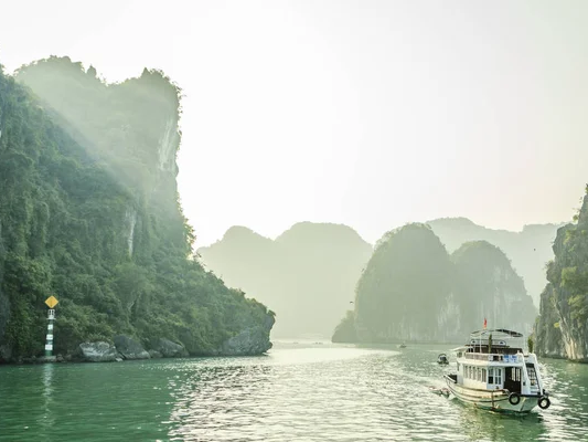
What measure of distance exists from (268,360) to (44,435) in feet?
192

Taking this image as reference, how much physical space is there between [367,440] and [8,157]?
54.0 metres

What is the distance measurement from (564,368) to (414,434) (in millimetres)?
52172

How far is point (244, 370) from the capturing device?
5811 centimetres

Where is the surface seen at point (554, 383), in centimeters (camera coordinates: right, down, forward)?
(2159, 1350, 4722)

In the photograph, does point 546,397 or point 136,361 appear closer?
point 546,397

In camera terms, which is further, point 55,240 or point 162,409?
point 55,240

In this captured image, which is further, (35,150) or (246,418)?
(35,150)

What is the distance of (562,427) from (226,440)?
1595cm

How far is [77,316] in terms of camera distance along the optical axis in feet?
212

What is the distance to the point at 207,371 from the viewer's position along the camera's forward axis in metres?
55.2

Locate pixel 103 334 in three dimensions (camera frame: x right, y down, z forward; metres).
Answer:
(-22.53, 13.35, 67.06)

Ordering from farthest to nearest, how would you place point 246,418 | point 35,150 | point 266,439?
point 35,150
point 246,418
point 266,439

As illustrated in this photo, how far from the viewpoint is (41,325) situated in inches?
2342

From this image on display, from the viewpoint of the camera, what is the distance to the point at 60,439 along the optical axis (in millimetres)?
21131

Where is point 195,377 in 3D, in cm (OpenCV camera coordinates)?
(-837, 1331, 4844)

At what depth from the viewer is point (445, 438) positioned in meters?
23.6

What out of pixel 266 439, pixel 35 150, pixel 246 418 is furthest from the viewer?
pixel 35 150

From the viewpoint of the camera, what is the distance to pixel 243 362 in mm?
72669

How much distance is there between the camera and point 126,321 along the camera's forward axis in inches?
2948

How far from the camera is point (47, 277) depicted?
63.0 meters

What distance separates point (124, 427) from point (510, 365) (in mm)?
21014

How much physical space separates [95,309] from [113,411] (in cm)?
4563
